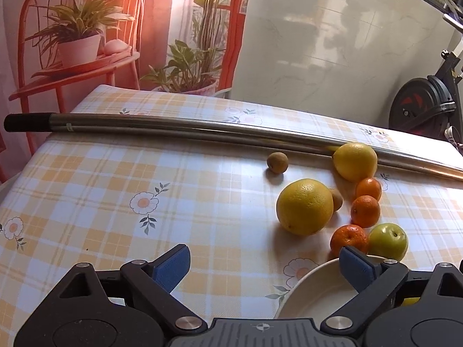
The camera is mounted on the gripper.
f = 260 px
Q: Estimate the large yellow citrus at 305,206's real width, not how big it looks in the image. Use cm. Number only.
A: 5.4
Q: The metal pole at 166,126 or the checked table at 98,196, farther from camera?
A: metal pole
